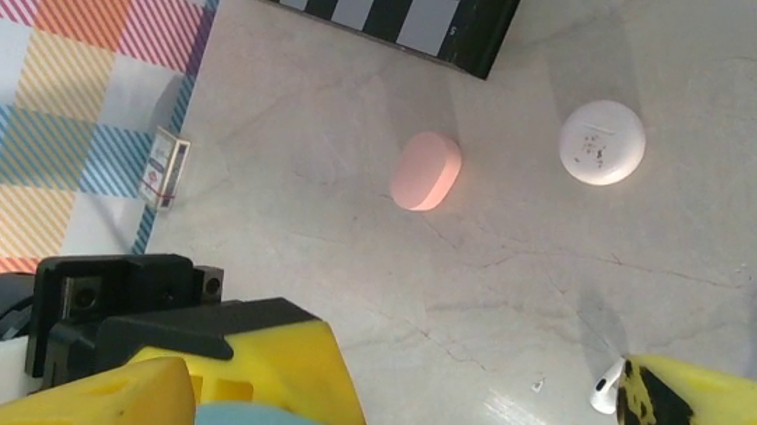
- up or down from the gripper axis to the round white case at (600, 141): down
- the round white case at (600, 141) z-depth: 0.313 m
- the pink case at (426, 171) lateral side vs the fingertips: right
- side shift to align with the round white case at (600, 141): right by 0.115 m
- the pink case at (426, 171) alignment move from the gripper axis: right by 0.019 m, down by 0.094 m
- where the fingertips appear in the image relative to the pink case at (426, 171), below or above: below
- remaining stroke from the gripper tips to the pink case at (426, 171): 0.282 m
